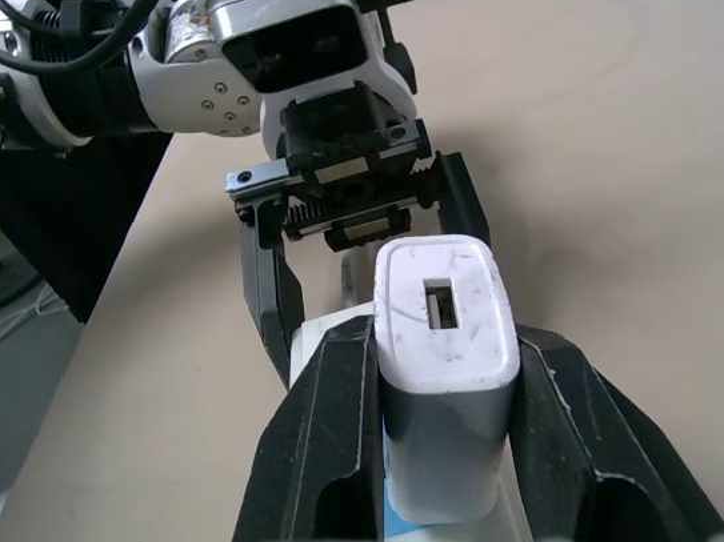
What is the length of the white charger at its widest or tallest, whichever is longer? Measure in inches. (Use 'null' if it's out of view.)
2.2 in
